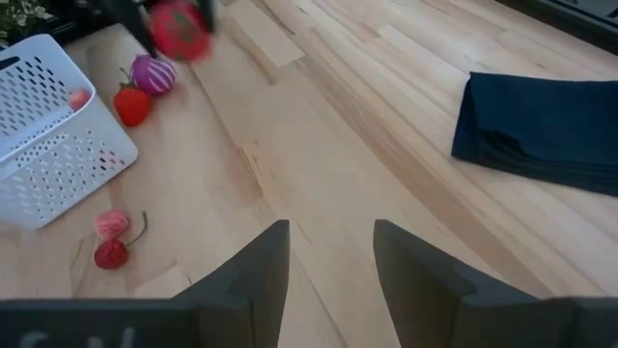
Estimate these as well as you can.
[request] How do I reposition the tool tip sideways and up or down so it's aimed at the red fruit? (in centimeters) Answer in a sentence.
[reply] 21.6 centimeters left and 0.5 centimeters up should do it.
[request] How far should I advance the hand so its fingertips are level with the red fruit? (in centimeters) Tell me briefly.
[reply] Approx. 27.7 centimeters.
